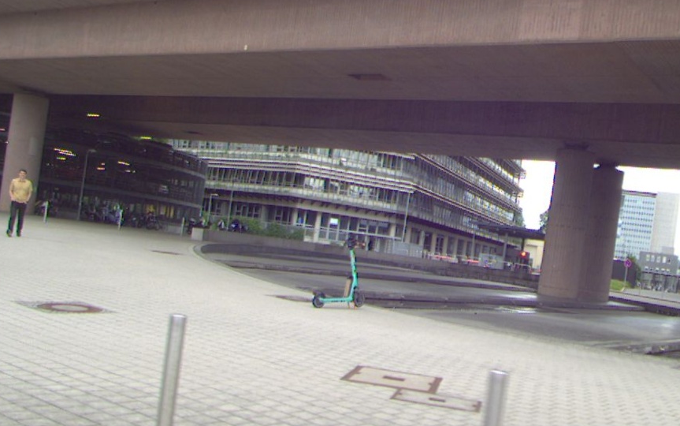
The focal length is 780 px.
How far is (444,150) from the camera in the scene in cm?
4840

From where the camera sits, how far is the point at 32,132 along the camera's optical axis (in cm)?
5123

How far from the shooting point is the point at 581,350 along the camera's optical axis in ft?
40.8

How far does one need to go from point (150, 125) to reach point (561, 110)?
34584 mm

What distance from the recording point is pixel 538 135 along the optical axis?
3930 centimetres

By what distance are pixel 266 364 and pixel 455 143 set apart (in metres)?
38.6

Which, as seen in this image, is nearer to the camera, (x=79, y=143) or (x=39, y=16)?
(x=39, y=16)

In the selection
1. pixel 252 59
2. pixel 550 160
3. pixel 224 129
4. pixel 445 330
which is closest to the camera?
pixel 445 330

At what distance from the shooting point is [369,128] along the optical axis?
46278 millimetres

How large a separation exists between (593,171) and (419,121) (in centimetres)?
1050

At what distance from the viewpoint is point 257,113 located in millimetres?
52519

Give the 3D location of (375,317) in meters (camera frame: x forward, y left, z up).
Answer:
(13.61, -0.65, -1.76)

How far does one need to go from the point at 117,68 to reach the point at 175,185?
2640 cm

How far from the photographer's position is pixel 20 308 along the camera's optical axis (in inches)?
403

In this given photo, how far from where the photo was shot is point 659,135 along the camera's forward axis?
35371mm

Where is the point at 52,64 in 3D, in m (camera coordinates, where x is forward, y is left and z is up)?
(41.57, 14.31, 7.14)

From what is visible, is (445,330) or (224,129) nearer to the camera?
(445,330)

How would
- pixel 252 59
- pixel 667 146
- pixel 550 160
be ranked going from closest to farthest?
1. pixel 252 59
2. pixel 667 146
3. pixel 550 160

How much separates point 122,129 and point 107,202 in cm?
983

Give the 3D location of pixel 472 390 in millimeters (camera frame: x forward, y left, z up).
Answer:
(7721, -1353, -1729)

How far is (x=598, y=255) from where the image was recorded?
41.5m

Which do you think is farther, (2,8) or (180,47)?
(2,8)

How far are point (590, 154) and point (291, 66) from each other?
52.0 ft
